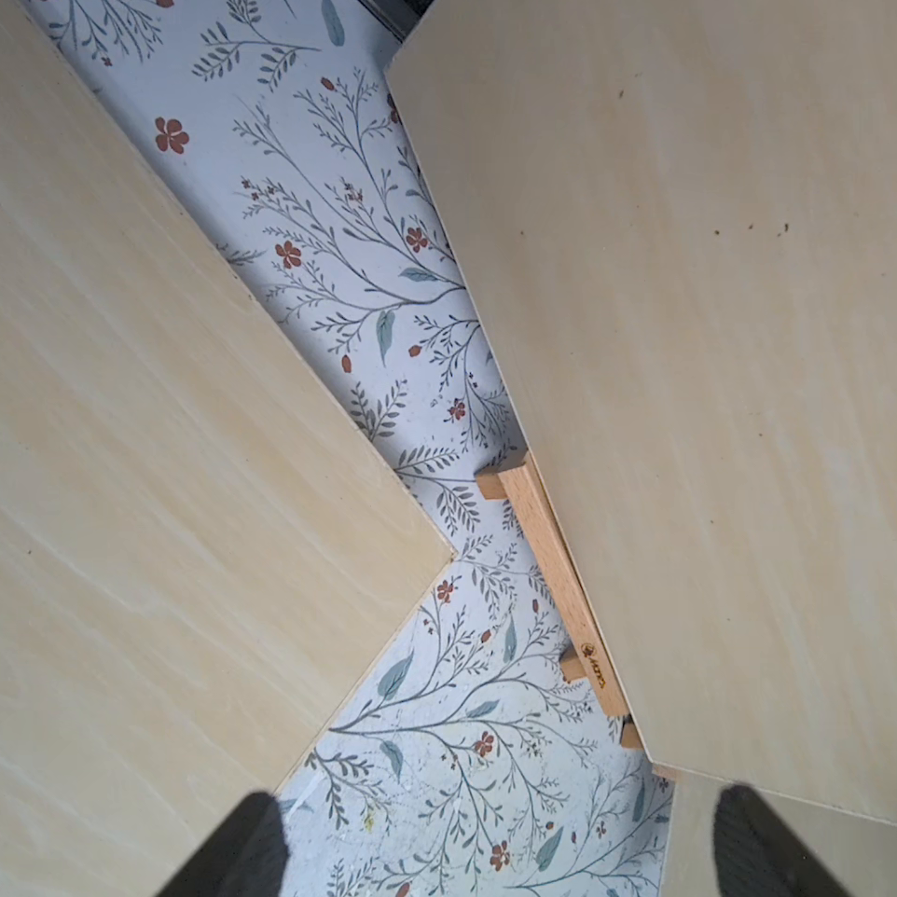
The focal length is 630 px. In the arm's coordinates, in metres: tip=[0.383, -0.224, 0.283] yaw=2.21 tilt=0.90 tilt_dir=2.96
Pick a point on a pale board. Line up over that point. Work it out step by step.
Pale board: at (20, 555)
Spot straight below the gripper: (133, 636)
Offset right in the picture: about -0.038 m
Offset up in the picture: about 0.031 m
Picture right, in the arm's axes = (cos(yaw), sin(yaw)) = (cos(2.21), sin(2.21)) = (-0.597, 0.803)
Picture up, in the arm's axes = (-sin(yaw), cos(yaw)) = (-0.803, -0.597)
Move = offset right * picture right + offset up * picture up = -0.038 * (-0.597, 0.803) + 0.031 * (-0.803, -0.597) = (-0.002, -0.049) m
Target = tip + move = (0.383, -0.224) + (-0.002, -0.049) = (0.381, -0.273) m
Distance to move = sqrt((-0.002)^2 + (-0.049)^2) = 0.049 m
Lined up before the move (within 0.02 m)? 0.049 >= 0.02, so no
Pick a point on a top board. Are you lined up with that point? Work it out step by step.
Top board: at (815, 155)
Spot straight below the gripper: (133, 636)
Offset right in the picture: about 0.157 m
Offset up in the picture: about 0.160 m
Picture right, in the arm's axes = (cos(yaw), sin(yaw)) = (cos(2.21), sin(2.21)) = (-0.597, 0.803)
Picture up, in the arm's axes = (-sin(yaw), cos(yaw)) = (-0.803, -0.597)
Move = offset right * picture right + offset up * picture up = 0.157 * (-0.597, 0.803) + 0.160 * (-0.803, -0.597) = (-0.222, 0.031) m
Target = tip + move = (0.383, -0.224) + (-0.222, 0.031) = (0.161, -0.193) m
Distance to move = sqrt((-0.222)^2 + 0.031^2) = 0.224 m
Lined up (within 0.02 m)? 0.224 >= 0.02, so no
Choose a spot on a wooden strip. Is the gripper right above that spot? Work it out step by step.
Wooden strip: at (517, 485)
Spot straight below the gripper: (133, 636)
Offset right in the picture: about 0.202 m
Offset up in the picture: about 0.063 m
Picture right, in the arm's axes = (cos(yaw), sin(yaw)) = (cos(2.21), sin(2.21)) = (-0.597, 0.803)
Picture up, in the arm's axes = (-sin(yaw), cos(yaw)) = (-0.803, -0.597)
Move = offset right * picture right + offset up * picture up = 0.202 * (-0.597, 0.803) + 0.063 * (-0.803, -0.597) = (-0.171, 0.125) m
Target = tip + move = (0.383, -0.224) + (-0.171, 0.125) = (0.212, -0.099) m
Distance to move = sqrt((-0.171)^2 + 0.125^2) = 0.212 m
Lined up (within 0.02 m)? 0.212 >= 0.02, so no
